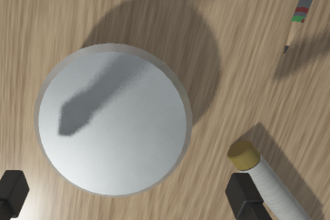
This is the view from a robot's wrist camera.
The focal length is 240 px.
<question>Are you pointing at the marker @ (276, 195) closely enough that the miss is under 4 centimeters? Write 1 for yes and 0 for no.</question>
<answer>0</answer>
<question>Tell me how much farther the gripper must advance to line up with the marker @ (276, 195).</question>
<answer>2.7 centimeters</answer>
